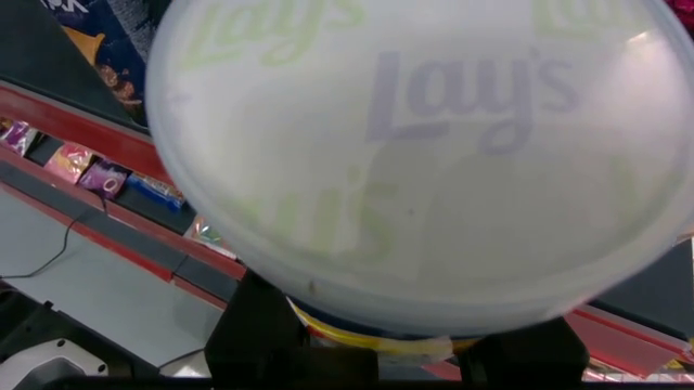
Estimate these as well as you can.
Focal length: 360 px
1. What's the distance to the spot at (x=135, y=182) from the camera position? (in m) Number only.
0.800
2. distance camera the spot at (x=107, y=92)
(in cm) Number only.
37.3
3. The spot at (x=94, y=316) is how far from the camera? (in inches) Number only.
47.6
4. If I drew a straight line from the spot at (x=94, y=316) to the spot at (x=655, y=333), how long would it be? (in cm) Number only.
147.1
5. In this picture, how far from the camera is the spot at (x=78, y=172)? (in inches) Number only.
32.9
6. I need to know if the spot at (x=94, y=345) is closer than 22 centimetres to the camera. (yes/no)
No.
